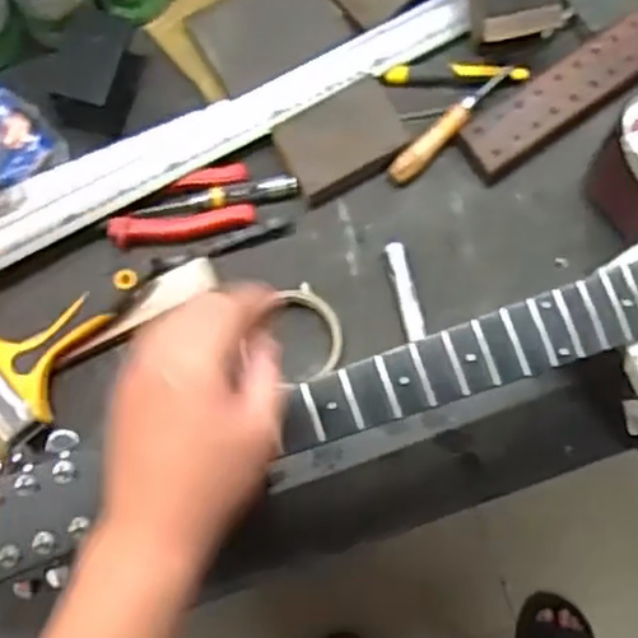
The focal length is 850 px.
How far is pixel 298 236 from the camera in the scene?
29.51 inches

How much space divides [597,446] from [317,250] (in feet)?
0.958

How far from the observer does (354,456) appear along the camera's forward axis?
0.693 meters

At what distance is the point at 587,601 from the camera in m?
1.354

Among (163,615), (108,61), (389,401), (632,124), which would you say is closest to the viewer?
(163,615)

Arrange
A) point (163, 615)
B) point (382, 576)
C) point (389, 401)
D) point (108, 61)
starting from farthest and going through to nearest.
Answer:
point (382, 576) → point (108, 61) → point (389, 401) → point (163, 615)

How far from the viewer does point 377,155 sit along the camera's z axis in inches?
29.78

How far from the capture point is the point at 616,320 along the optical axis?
0.608 meters

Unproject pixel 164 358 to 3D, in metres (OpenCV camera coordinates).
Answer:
(-0.082, 0.022, 0.448)

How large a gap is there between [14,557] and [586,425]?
1.554 ft

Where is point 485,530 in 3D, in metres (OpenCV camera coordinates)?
(0.274, 0.350, 1.374)

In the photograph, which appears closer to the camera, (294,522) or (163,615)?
(163,615)

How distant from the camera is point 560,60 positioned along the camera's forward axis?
2.529 feet

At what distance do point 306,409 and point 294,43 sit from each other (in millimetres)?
360

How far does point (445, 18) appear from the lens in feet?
2.568

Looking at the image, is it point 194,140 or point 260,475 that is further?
point 194,140

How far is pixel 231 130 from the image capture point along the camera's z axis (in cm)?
75.2

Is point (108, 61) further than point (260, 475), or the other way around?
point (108, 61)

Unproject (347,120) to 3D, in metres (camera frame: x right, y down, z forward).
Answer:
(0.023, -0.166, 0.758)

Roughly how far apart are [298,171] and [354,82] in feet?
0.292

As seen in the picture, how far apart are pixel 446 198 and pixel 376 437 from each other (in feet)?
0.716

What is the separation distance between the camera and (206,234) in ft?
2.445

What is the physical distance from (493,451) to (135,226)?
35.9 cm
